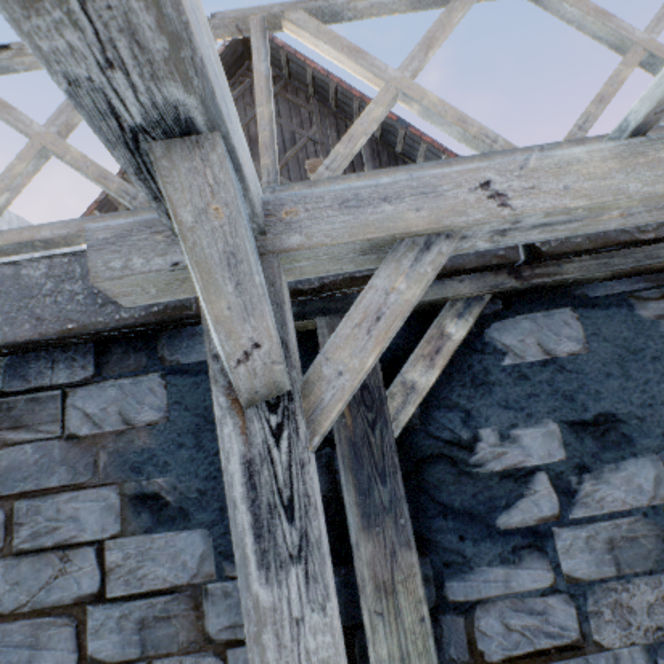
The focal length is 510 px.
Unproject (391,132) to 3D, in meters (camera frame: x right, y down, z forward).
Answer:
(0.98, -3.16, 8.77)

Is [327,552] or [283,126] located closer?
[327,552]

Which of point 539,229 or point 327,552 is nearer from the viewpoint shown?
point 327,552

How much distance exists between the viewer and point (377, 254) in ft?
5.82

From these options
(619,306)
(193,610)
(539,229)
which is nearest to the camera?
(539,229)

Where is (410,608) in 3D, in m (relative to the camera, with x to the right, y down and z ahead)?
(0.31, 1.09, 1.89)

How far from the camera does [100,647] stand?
2008 mm

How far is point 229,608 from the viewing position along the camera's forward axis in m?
2.04

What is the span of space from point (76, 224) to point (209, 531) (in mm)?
1572

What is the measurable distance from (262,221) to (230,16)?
5.64 ft

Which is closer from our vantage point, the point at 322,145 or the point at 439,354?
the point at 439,354

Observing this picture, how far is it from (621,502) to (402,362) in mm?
1131

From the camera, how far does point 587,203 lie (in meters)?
1.65

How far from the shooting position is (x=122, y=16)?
33.6 inches

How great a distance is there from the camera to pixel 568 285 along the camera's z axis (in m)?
2.52

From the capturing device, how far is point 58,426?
240cm

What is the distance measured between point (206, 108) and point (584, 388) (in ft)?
6.62

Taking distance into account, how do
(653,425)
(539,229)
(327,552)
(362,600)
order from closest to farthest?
(327,552) < (539,229) < (362,600) < (653,425)

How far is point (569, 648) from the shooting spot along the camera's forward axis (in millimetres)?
1907

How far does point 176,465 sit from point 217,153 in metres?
1.57

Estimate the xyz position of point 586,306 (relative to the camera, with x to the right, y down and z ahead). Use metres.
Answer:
(1.24, -0.11, 2.50)

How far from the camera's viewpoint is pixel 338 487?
2215mm

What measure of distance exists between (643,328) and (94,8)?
2.48 m
